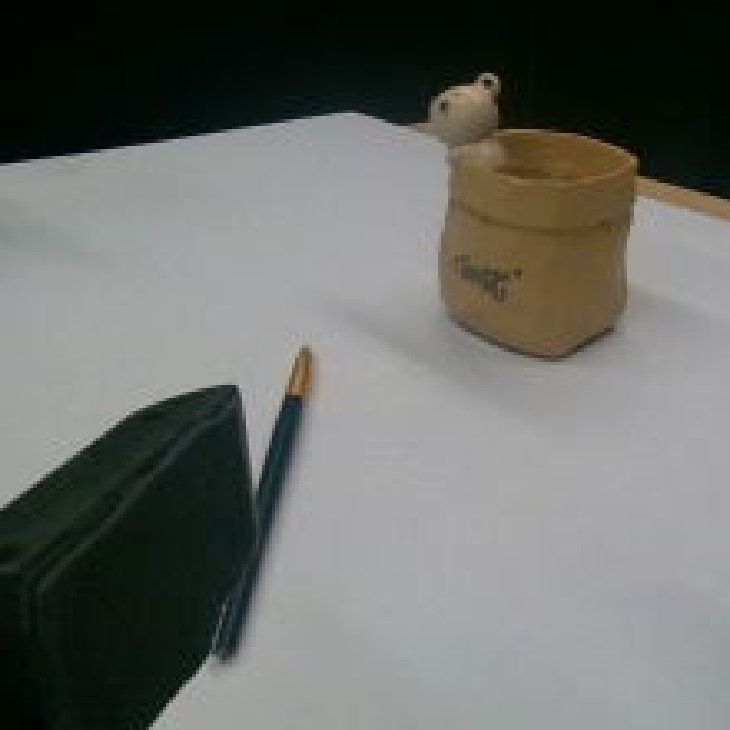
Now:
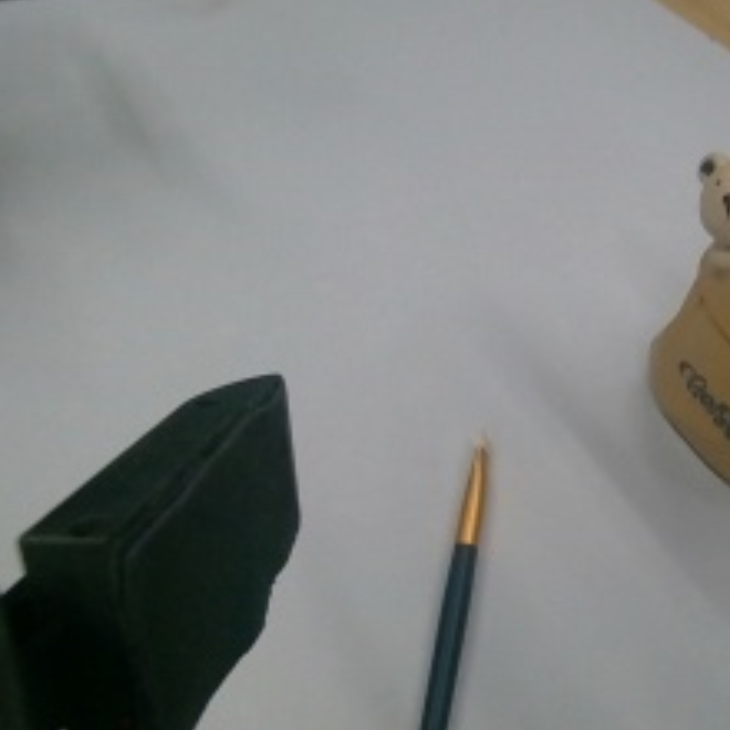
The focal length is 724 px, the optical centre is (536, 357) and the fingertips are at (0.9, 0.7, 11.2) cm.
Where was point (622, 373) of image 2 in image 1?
[424, 311]
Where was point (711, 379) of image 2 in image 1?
[471, 252]
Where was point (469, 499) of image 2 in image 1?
[296, 374]
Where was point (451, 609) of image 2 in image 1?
[280, 435]
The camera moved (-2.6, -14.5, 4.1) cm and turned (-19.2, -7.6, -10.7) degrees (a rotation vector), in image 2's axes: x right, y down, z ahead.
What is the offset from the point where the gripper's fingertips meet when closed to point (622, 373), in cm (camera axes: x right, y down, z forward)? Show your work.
In image 1: (424, 311)
Lens distortion: small
With the camera's turn undone = (424, 311) rotated by (19.2, 7.6, 10.7) degrees = (551, 42)
Disparity in y = 42 - 373 = -331 px
Pixels from centre = 42 - 357 = -315 px
Depth = (focal length * move down - pixels from centre * move ahead) / disparity = (724 * (-14.5) - (-315) * 4.1) / (-331) = (-10498 - (-1291.5)) / (-331) = -9206.5 / (-331) = 27.8 cm
Right of the camera = (x - centre x) * depth / focal length = (622 - 536) * 27.8 / 724 = 3.3 cm
Down from the camera = (y - centre y) * depth / focal length = (373 - 357) * 27.8 / 724 = 0.6 cm
From the fingertips = (right, down, depth) - fingertips = (3.3, 0.6, 27.8) - (0.9, 0.7, 11.2) = (2.4, -0.1, 16.6) cm
Between the fingers? no
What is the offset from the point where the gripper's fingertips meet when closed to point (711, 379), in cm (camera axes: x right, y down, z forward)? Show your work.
In image 1: (471, 252)
Lens distortion: small
With the camera's turn undone = (471, 252) rotated by (19.2, 7.6, 10.7) degrees = (613, -20)
Disparity in y = -20 - 379 = -399 px
Pixels from centre = -20 - 357 = -377 px
Depth = (focal length * move down - pixels from centre * move ahead) / disparity = (724 * (-14.5) - (-377) * 4.1) / (-399) = (-10498 - (-1545.7)) / (-399) = -8952.3 / (-399) = 22.4 cm
Right of the camera = (x - centre x) * depth / focal length = (711 - 536) * 22.4 / 724 = 5.4 cm
Down from the camera = (y - centre y) * depth / focal length = (379 - 357) * 22.4 / 724 = 0.7 cm
From the fingertips = (right, down, depth) - fingertips = (5.4, 0.7, 22.4) - (0.9, 0.7, 11.2) = (4.5, 0.0, 11.2) cm
Between the fingers? no
